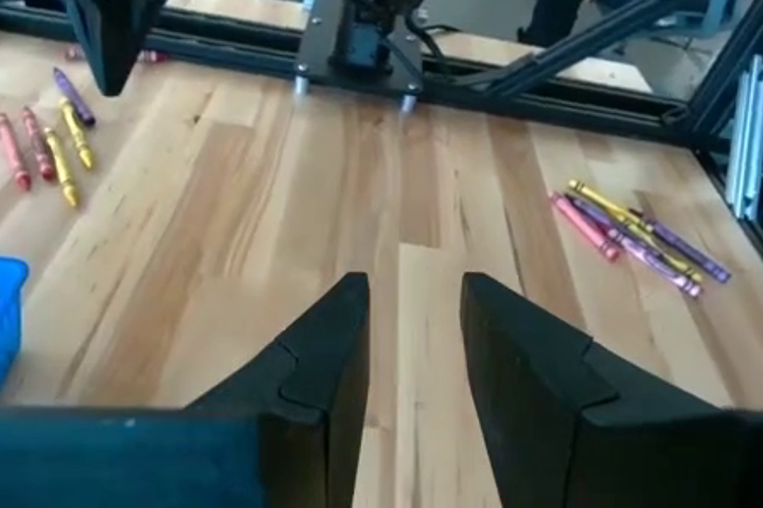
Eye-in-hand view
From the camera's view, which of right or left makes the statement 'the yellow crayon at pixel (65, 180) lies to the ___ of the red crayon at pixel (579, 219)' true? left
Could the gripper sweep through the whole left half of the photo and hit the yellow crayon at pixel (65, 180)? yes
